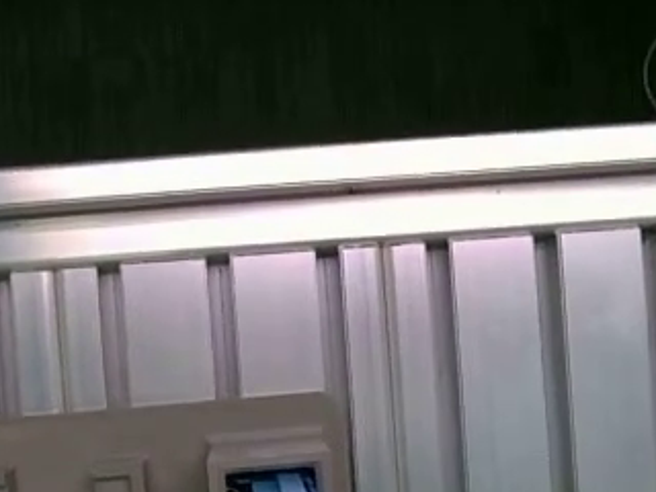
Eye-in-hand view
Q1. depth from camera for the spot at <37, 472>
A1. 0.27 metres.

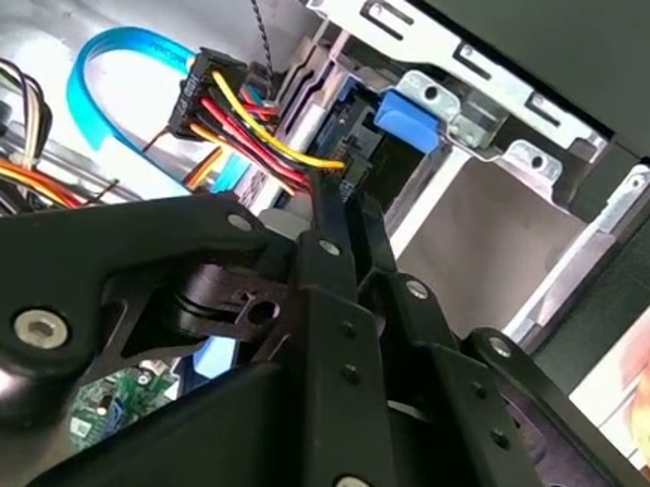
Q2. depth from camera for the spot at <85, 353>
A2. 0.07 metres.

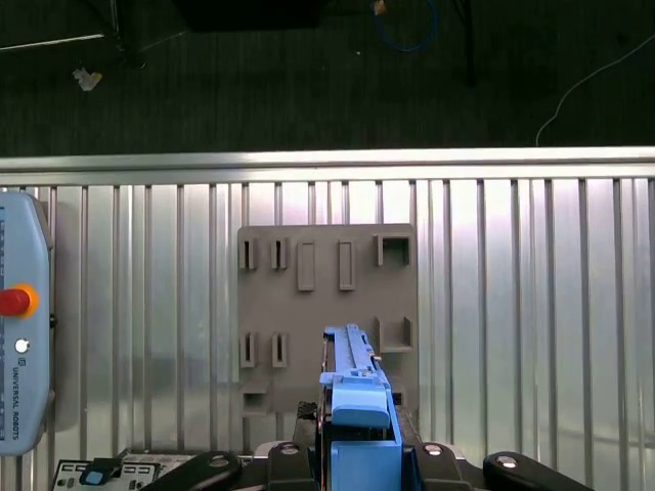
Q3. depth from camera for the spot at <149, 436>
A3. 0.48 metres.

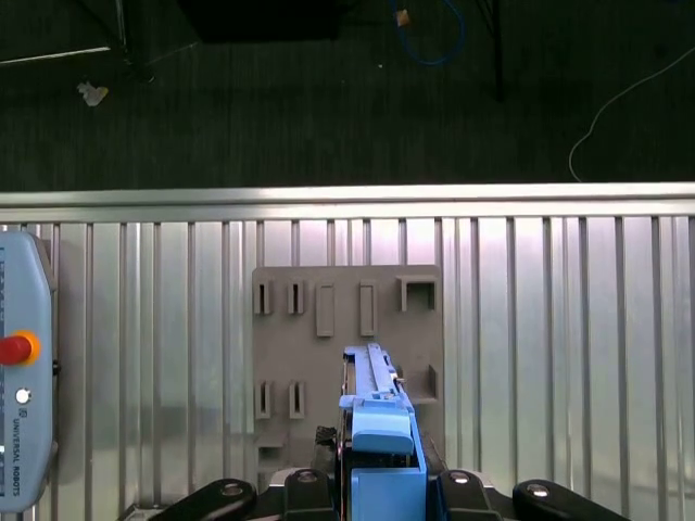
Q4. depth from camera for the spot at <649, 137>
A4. 1.28 metres.

